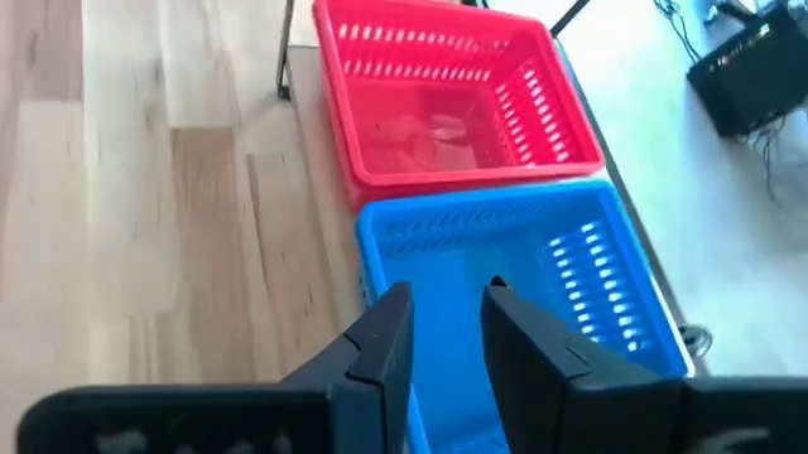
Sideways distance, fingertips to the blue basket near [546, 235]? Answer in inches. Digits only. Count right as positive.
3.2
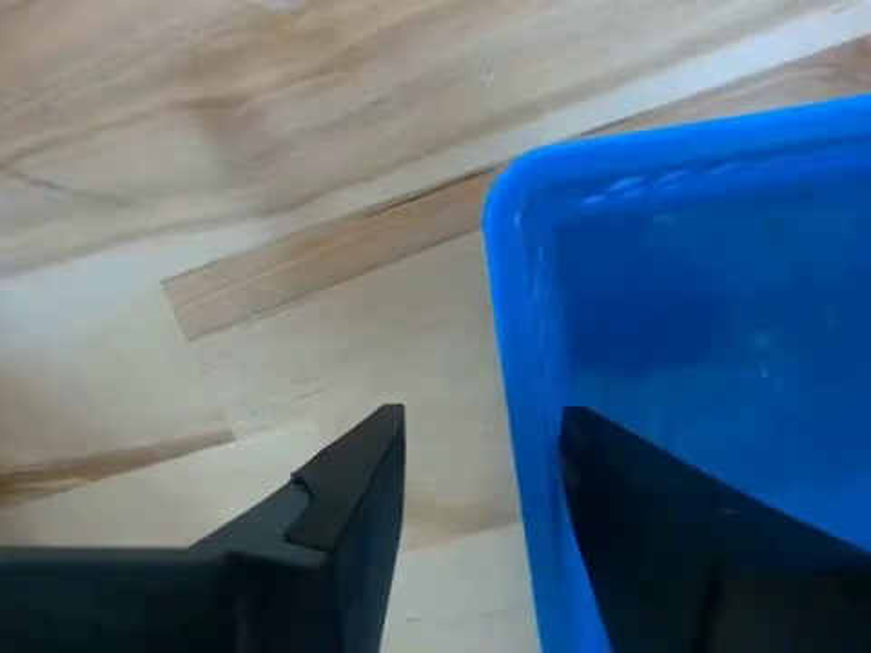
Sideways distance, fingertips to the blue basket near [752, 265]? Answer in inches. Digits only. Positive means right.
2.4
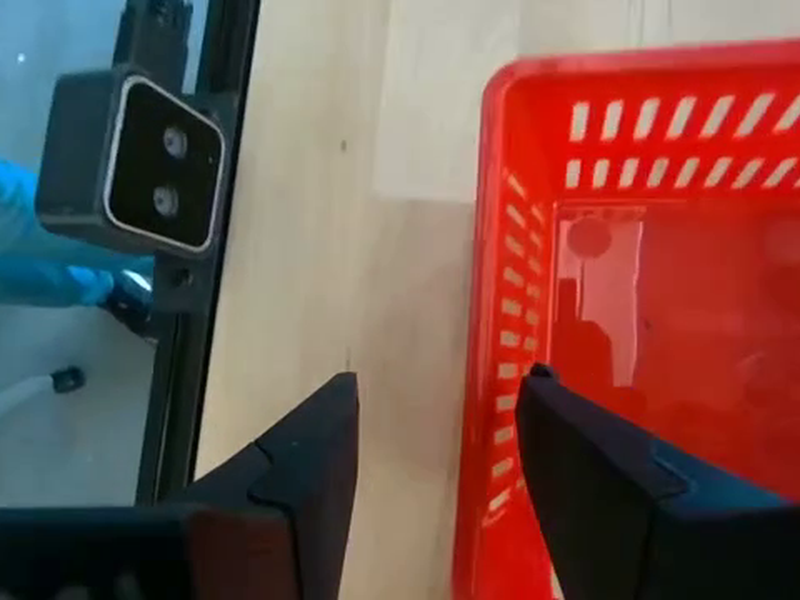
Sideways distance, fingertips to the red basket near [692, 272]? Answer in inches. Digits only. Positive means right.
2.9
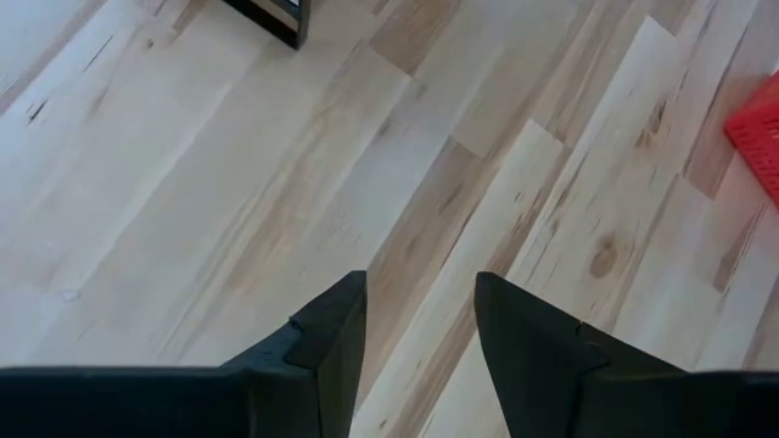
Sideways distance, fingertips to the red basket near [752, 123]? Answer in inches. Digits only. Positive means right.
11.0
